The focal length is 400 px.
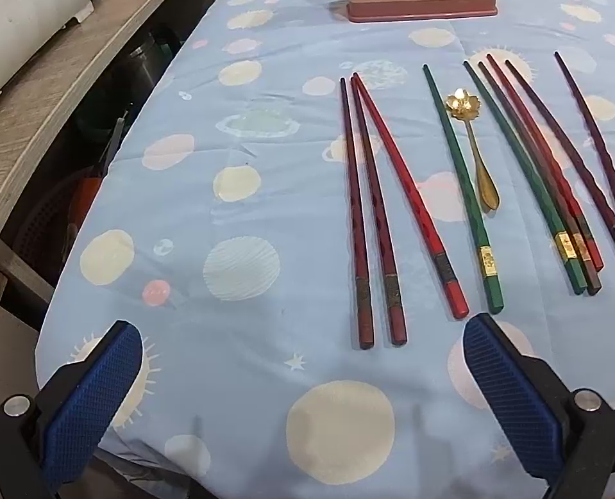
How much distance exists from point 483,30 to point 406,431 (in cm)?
39.4

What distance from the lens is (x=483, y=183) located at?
0.782 ft

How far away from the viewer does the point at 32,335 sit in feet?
1.037

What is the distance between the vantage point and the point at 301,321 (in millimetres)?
212

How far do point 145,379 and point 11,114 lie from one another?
29.3 cm

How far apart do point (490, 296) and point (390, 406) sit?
7.9cm

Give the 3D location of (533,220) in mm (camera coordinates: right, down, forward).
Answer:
(143, -15, 220)

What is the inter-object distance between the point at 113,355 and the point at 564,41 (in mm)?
477

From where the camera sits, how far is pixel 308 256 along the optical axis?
234mm

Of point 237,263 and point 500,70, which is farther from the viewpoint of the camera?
point 500,70

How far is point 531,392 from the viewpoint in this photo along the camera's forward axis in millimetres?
76

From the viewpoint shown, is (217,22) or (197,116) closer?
(197,116)

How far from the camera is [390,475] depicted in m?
0.161

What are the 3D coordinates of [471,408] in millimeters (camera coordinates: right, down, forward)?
(80, 79, 171)

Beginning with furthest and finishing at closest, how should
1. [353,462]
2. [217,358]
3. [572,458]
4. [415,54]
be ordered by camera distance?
[415,54], [217,358], [353,462], [572,458]

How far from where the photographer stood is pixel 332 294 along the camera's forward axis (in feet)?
0.716

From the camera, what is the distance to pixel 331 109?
0.307 m

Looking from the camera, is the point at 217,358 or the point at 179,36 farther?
the point at 179,36

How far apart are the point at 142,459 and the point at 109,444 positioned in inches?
0.91

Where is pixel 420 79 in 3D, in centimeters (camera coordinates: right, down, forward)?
(10.0, -14.7, 31.3)

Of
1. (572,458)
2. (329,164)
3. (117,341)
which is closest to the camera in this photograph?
(572,458)

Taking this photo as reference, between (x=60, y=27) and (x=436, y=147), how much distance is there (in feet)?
1.515

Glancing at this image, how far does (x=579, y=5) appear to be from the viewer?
373 millimetres
